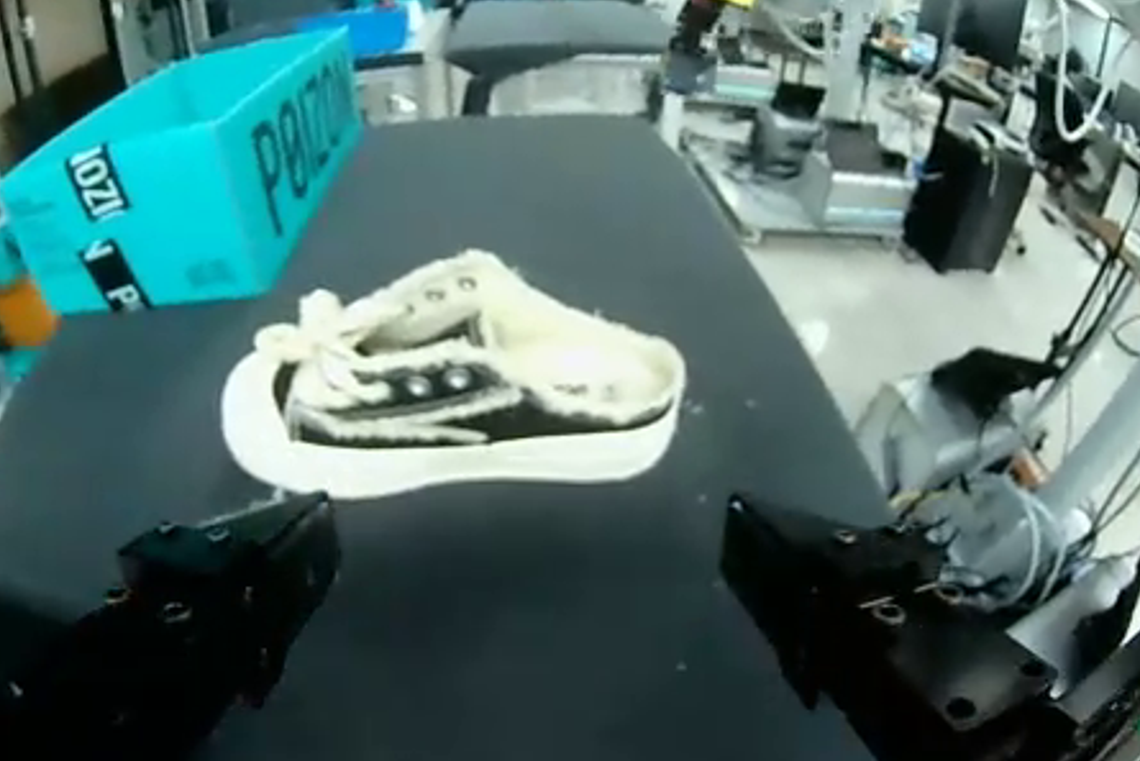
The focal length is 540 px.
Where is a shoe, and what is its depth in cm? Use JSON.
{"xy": [457, 375], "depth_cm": 23.3}
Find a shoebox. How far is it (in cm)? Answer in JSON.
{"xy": [180, 196], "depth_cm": 35.0}
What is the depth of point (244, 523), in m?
0.079
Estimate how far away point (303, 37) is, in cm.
62.8
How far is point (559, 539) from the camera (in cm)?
25.9
